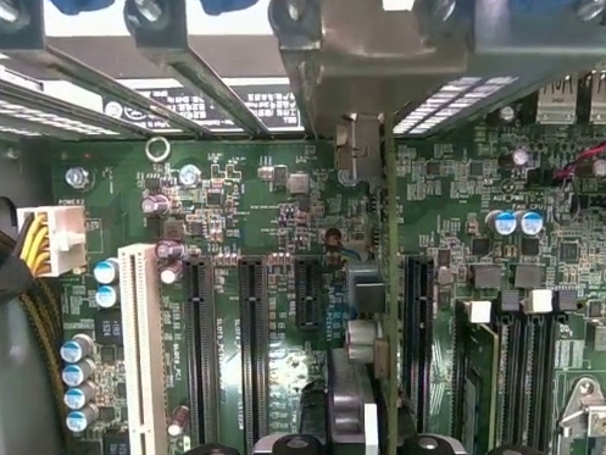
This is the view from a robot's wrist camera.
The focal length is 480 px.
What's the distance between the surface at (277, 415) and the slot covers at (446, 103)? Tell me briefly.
Around 13 centimeters, point to point.
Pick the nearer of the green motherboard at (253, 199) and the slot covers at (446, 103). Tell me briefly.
Should be the slot covers.
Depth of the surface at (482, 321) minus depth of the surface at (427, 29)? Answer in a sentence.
The surface at (482, 321) sits 9 centimeters further back.
